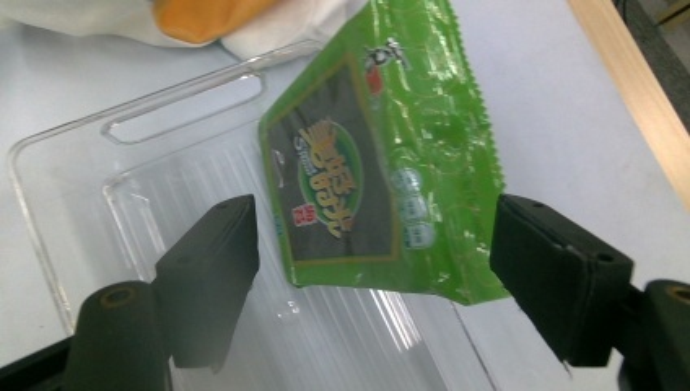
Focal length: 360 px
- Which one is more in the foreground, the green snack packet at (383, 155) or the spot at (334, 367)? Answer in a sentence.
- Weighing the green snack packet at (383, 155) against the spot at (334, 367) for camera distance, the nearer is the green snack packet at (383, 155).
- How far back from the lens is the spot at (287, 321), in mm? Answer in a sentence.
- The picture puts the spot at (287, 321) at a depth of 230 millimetres.
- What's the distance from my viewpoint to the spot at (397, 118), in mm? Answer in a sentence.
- Measured from the camera, the spot at (397, 118) is 127 millimetres away.
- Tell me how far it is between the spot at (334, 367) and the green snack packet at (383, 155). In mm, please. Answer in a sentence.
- The spot at (334, 367) and the green snack packet at (383, 155) are 161 millimetres apart.
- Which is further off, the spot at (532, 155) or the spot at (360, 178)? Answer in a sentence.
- In this photo, of the spot at (532, 155) and the spot at (360, 178), the more distant one is the spot at (532, 155).
